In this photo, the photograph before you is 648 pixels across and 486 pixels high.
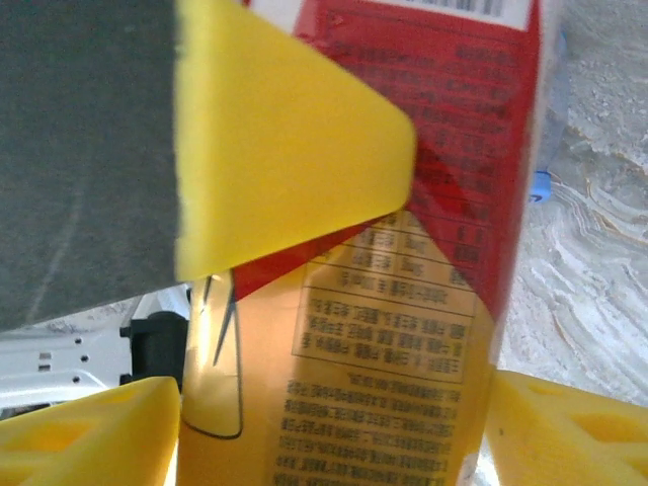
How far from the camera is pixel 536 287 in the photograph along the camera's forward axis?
29.4cm

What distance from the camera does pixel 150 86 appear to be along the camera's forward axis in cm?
4.5

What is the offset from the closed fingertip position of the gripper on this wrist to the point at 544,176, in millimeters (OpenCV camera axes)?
(151, -82, 179)

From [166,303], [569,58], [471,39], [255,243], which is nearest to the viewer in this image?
[255,243]

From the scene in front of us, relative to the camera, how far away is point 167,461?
9.3cm

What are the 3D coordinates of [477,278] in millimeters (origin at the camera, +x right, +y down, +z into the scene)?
(29, 7, 74)

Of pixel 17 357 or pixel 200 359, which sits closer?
pixel 200 359

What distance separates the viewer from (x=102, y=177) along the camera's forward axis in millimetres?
48

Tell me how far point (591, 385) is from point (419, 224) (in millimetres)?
263

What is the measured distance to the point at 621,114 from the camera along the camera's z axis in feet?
0.922

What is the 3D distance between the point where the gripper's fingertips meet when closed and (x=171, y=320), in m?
0.356

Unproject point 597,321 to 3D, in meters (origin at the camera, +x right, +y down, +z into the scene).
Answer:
(0.184, 0.053, 0.264)

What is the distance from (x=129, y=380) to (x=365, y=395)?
14.26 inches

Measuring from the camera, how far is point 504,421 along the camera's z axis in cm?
8.4

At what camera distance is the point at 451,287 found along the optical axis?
0.074 m

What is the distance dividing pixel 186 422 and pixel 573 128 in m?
0.335

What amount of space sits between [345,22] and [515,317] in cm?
28.3

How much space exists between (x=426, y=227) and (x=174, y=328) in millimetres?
385

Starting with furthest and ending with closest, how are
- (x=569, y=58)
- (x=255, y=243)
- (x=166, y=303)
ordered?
(x=166, y=303) > (x=569, y=58) > (x=255, y=243)

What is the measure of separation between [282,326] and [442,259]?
0.032 metres

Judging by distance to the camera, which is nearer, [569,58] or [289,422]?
[289,422]

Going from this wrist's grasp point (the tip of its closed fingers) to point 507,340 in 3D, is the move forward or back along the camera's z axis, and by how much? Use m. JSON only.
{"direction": "forward", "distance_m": 0.205}

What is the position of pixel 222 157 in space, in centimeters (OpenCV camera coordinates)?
(-1.2, -1.0, 4.8)

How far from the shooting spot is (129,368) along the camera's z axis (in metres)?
0.369

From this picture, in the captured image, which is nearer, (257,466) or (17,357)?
(257,466)

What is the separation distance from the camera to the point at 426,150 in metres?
0.073

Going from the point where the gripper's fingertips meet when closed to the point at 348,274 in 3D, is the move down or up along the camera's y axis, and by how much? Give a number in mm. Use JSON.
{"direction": "up", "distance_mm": 30}
